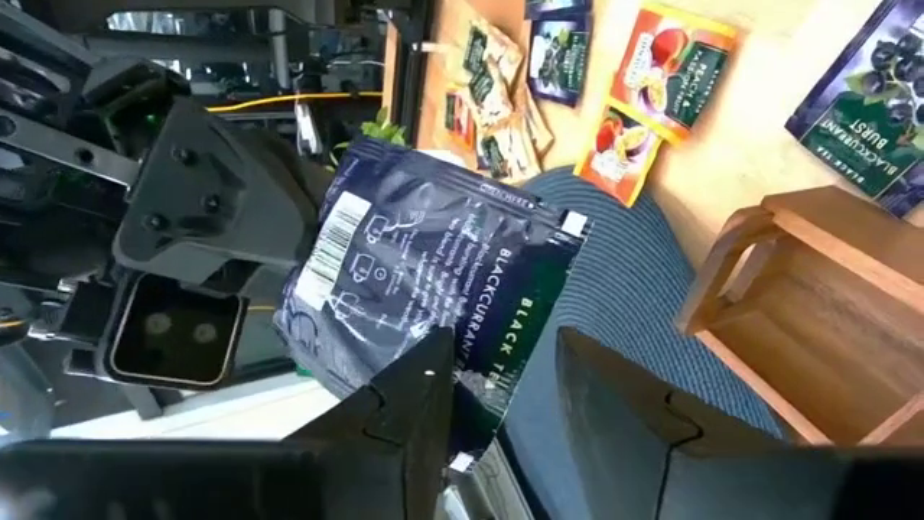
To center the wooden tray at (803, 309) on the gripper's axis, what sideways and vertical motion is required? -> right by 15.3 centimetres, down by 4.2 centimetres
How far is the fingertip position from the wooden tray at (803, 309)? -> ~19.3 centimetres
